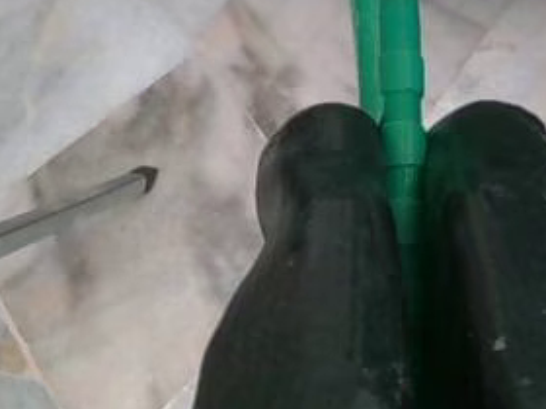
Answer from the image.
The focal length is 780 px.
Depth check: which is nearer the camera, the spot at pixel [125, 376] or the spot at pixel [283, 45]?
spot at pixel [125, 376]
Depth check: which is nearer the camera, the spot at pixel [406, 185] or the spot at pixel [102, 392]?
spot at pixel [406, 185]
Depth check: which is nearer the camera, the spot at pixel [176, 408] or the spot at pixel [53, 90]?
spot at pixel [176, 408]
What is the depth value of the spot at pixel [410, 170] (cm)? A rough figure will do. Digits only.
9
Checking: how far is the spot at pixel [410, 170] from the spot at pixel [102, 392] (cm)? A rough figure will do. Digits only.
76
